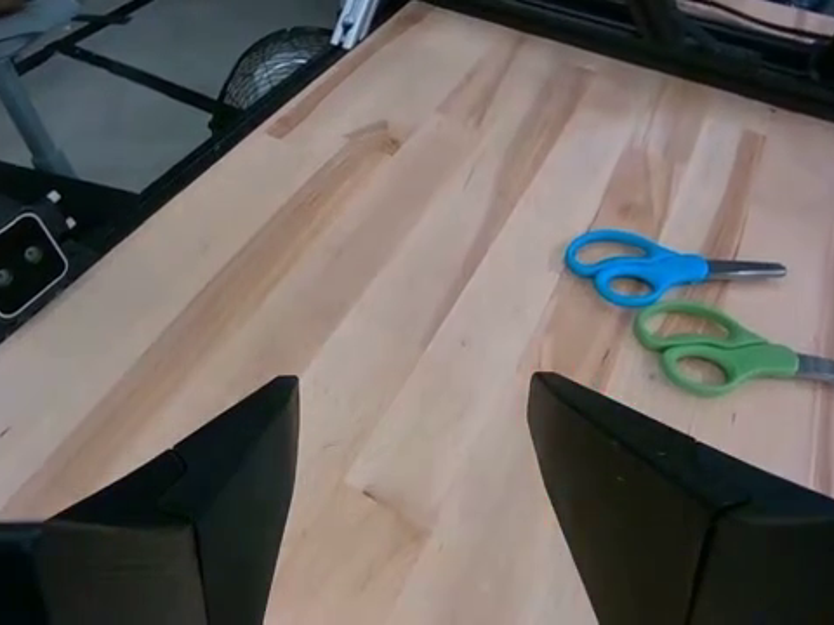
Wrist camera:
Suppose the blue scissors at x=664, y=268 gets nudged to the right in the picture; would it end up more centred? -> no
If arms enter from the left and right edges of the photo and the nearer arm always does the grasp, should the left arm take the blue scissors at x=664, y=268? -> no
